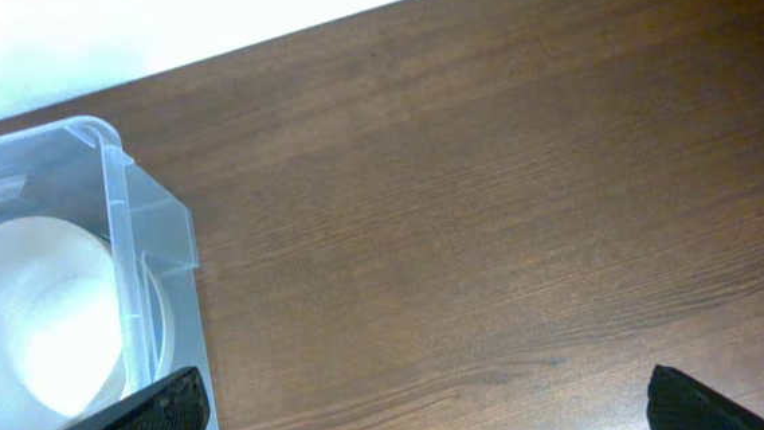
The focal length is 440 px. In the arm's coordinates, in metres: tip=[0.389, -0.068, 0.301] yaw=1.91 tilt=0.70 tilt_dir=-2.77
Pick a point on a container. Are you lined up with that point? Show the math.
Container: pixel (67, 178)
Spot straight below the gripper: (426, 365)
Error right in the picture: about -0.279 m
Error up in the picture: about 0.137 m
Picture right, in the arm's axes = (cos(yaw), sin(yaw)) = (cos(1.91), sin(1.91)) = (-0.333, 0.943)
Picture up, in the arm's axes = (-sin(yaw), cos(yaw)) = (-0.943, -0.333)
Move = error right * picture right + error up * picture up = -0.279 * (-0.333, 0.943) + 0.137 * (-0.943, -0.333) = (-0.036, -0.309) m
New position = tip + move = (0.389, -0.068) + (-0.036, -0.309) = (0.353, -0.377) m
Length of the move = sqrt((-0.036)^2 + (-0.309)^2) = 0.311 m
Lined up (within 0.02 m)? 0.311 >= 0.02, so no
